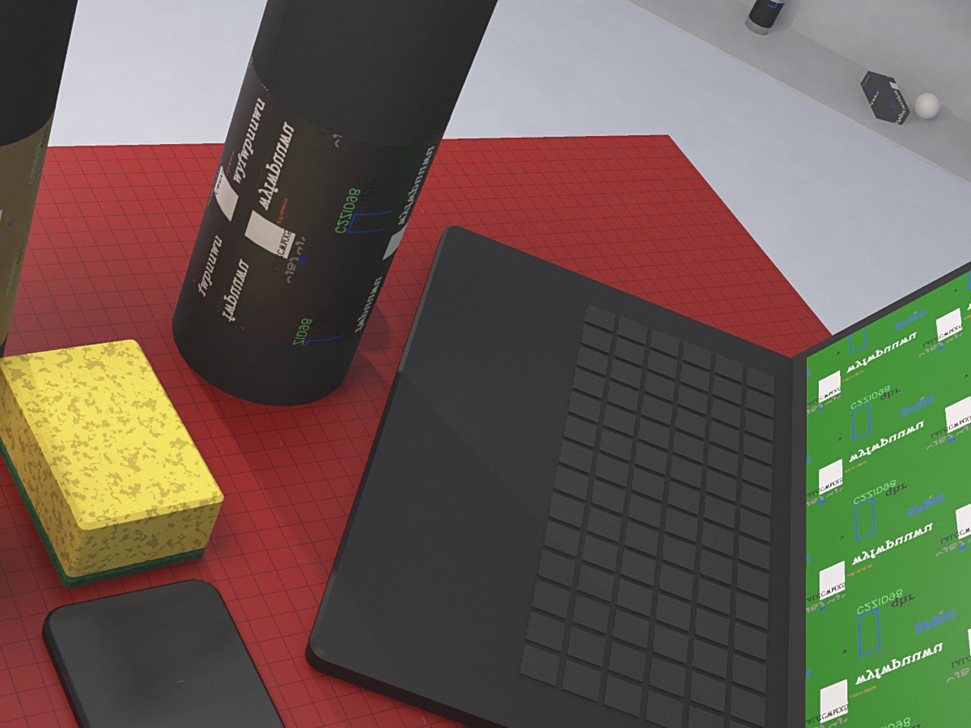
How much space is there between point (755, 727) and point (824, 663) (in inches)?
1.77

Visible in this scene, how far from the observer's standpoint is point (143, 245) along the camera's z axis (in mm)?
792

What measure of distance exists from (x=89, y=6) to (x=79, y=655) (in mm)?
1636

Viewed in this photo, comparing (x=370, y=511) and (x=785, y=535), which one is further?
(x=785, y=535)

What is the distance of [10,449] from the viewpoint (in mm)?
654

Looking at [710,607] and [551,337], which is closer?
[710,607]

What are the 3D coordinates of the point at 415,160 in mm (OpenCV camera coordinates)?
(-29, -85, 666)

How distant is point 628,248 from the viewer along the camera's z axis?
0.940 m

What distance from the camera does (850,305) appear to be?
2201 mm

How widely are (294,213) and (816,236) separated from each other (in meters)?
1.733

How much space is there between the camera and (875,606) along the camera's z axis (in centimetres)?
70.5

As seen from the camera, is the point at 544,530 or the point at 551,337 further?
the point at 551,337

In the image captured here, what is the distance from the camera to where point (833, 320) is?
7.079 ft

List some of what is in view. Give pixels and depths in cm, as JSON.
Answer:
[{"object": "sponge", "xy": [103, 462], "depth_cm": 63.0}]

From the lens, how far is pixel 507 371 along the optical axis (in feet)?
2.625

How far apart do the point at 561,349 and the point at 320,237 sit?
0.194 meters

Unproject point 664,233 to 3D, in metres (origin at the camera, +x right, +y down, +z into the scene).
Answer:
(0.109, -0.079, 0.965)

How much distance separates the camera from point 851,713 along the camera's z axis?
0.670 metres
